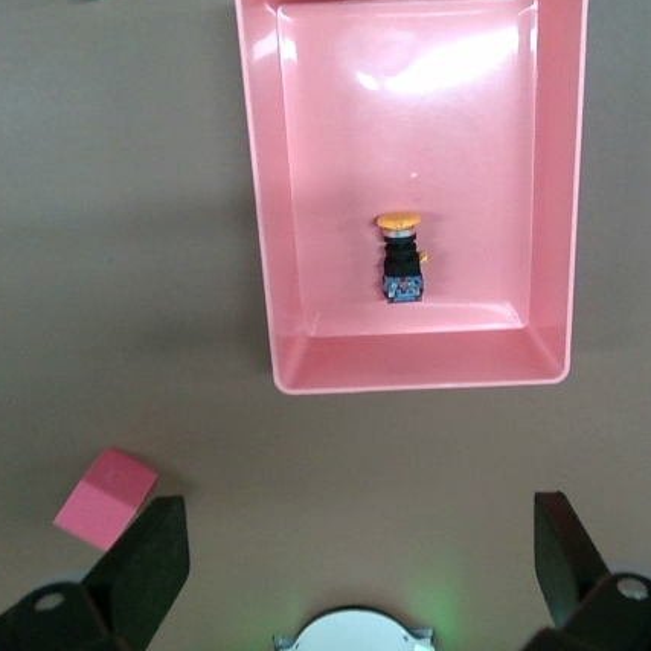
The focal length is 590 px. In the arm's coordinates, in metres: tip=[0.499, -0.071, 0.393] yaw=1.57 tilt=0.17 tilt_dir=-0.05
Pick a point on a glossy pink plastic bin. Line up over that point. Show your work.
Glossy pink plastic bin: pixel (415, 80)
Spot straight below the gripper: (386, 238)
Gap right in the picture ≈ 0.026 m
Gap up in the picture ≈ 0.132 m
Picture right, in the arm's axes = (cos(yaw), sin(yaw)) = (cos(1.57), sin(1.57)) = (0.001, 1.000)
Picture up, in the arm's axes = (-sin(yaw), cos(yaw)) = (-1.000, 0.001)
Move = gap right × picture right + gap up × picture up = 0.026 × (0.001, 1.000) + 0.132 × (-1.000, 0.001) = (-0.132, 0.026) m
Target = tip + move = (0.499, -0.071) + (-0.132, 0.026) = (0.367, -0.045) m
Distance to move = √((-0.132)² + 0.026²) = 0.135 m
Lined up to begin with (within 0.02 m)? 0.135 ≥ 0.02, so no
